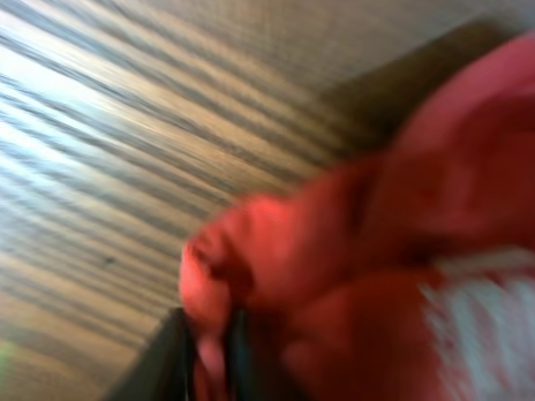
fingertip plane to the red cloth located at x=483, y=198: 0.012 m.
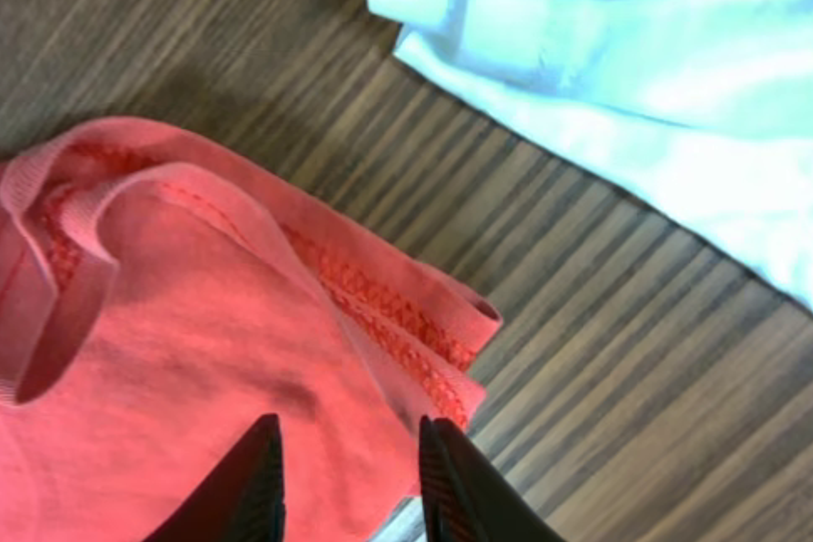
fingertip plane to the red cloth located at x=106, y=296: 0.032 m.
